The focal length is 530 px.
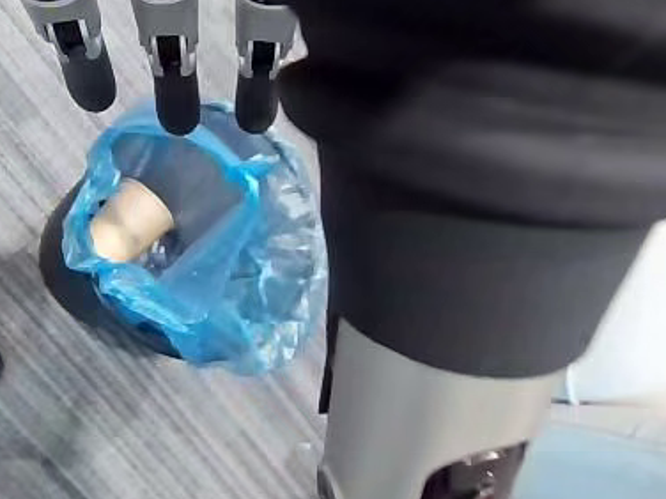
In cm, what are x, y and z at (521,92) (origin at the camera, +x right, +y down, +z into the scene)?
(2.0, -1.7, 5.8)

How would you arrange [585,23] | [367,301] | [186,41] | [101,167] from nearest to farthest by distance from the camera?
1. [585,23]
2. [367,301]
3. [186,41]
4. [101,167]

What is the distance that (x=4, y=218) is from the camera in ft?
1.786

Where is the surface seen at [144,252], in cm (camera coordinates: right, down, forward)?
(-19.9, 0.3, 54.6)

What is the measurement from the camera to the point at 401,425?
87mm

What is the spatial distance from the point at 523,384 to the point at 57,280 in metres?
0.583

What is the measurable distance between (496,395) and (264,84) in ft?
0.360

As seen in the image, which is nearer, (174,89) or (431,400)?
(431,400)

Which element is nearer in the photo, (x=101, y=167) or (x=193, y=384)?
(x=101, y=167)

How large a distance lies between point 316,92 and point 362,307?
3.1 cm

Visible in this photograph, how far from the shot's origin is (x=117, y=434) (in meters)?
0.607

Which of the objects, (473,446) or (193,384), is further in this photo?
(193,384)

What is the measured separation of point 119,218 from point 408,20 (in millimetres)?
524

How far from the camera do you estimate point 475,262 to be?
6.8cm

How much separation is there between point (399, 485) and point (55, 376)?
0.578 meters

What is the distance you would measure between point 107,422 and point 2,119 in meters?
0.356

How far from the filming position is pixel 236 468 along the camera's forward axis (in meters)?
0.692

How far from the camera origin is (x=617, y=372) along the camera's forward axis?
0.612m

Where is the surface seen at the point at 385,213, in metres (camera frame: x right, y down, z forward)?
(0.006, -0.005, 0.067)

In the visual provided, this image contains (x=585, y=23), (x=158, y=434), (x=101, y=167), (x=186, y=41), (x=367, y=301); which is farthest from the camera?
(x=158, y=434)

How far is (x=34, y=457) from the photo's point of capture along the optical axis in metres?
0.556

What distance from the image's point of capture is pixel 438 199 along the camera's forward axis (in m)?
0.063

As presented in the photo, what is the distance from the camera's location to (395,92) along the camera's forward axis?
0.197 feet
